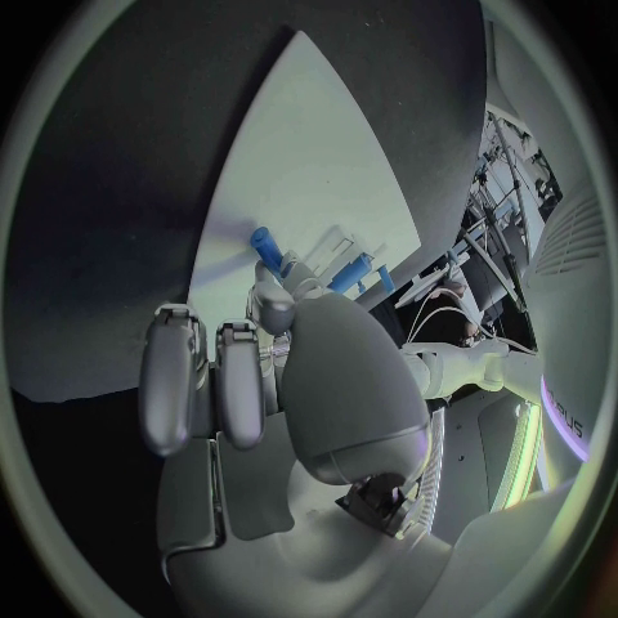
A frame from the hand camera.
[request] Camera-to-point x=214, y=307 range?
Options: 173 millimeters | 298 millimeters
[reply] 173 millimeters
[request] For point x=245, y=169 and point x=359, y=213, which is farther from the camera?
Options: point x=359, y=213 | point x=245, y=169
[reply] point x=359, y=213
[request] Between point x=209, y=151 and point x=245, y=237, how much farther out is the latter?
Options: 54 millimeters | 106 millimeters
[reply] 54 millimeters
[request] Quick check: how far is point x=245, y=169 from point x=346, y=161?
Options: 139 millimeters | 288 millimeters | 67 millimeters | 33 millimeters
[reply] 67 millimeters
